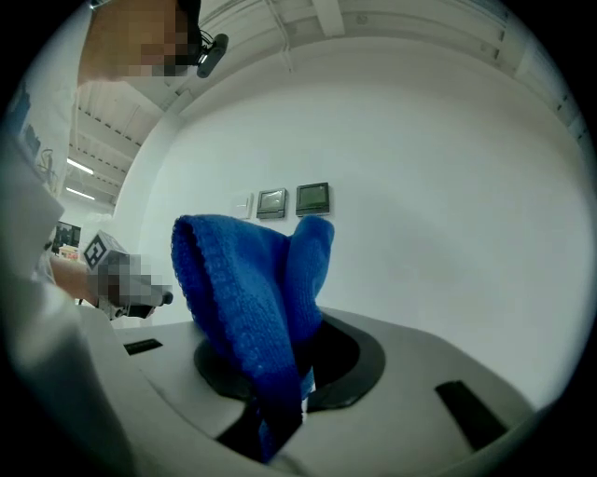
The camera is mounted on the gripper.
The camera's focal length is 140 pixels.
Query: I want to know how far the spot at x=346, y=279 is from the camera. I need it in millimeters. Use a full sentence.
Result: Looking through the camera, the spot at x=346, y=279 is about 286 millimeters away.
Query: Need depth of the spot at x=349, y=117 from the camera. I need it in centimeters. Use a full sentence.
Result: The spot at x=349, y=117 lies at roughly 38.3 centimeters from the camera.
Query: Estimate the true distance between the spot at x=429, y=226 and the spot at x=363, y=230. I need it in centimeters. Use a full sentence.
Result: A straight line from the spot at x=429, y=226 to the spot at x=363, y=230 would be 15.0 centimeters long.
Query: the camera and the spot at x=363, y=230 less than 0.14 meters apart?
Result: no
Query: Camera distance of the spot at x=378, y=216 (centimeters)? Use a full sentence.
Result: The spot at x=378, y=216 sits 29.0 centimeters from the camera.
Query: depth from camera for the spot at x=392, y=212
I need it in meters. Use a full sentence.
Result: The spot at x=392, y=212 lies at roughly 0.279 meters from the camera.
